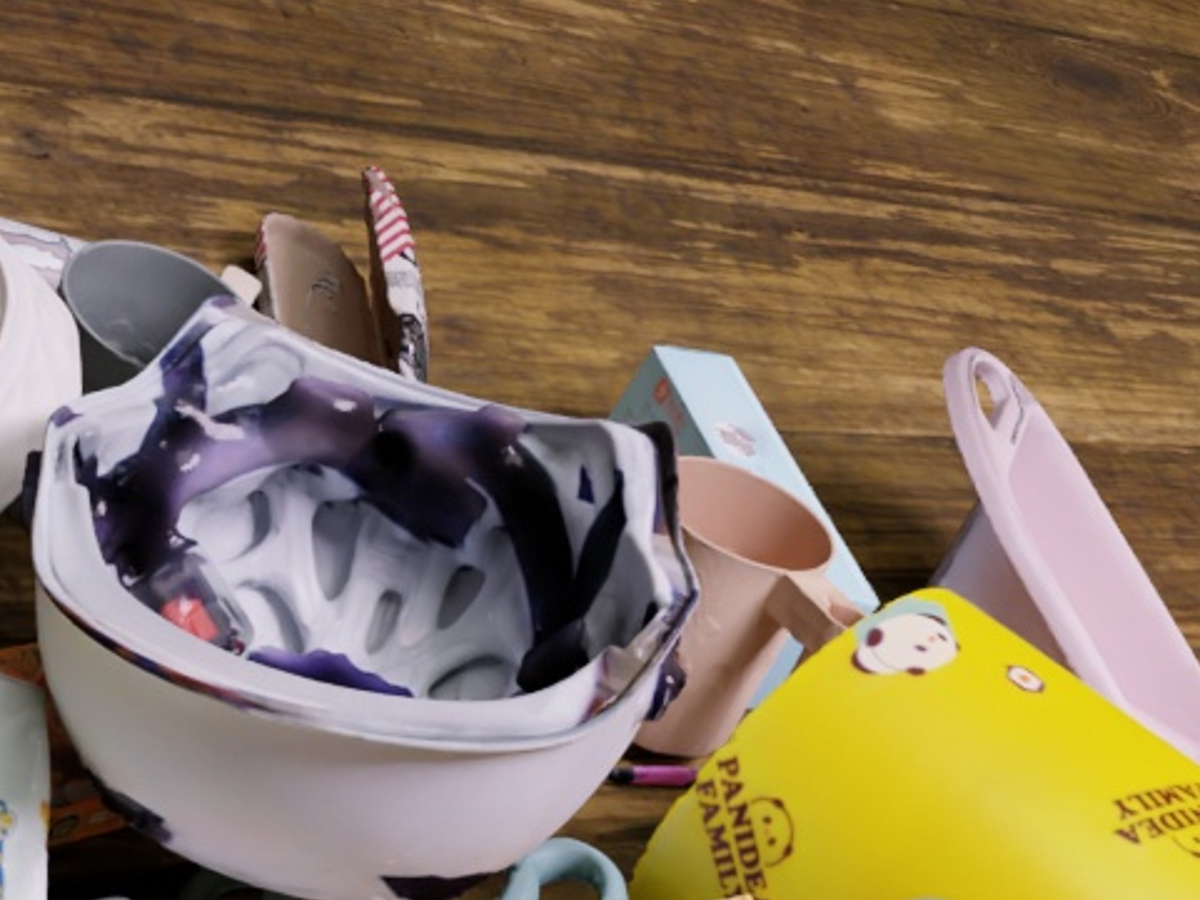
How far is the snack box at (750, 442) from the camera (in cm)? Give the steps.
Opposite edges: (651, 348), (800, 652)
Physical size ≈ 16.0 cm
Size in pixels = √((800 - 651)² + (652 - 348)²) = 339 px
Focal length ≈ 2290 px
Distance = focal length × physical size / size in pixels = 2290 × 16.0 / 339 = 108.1 cm
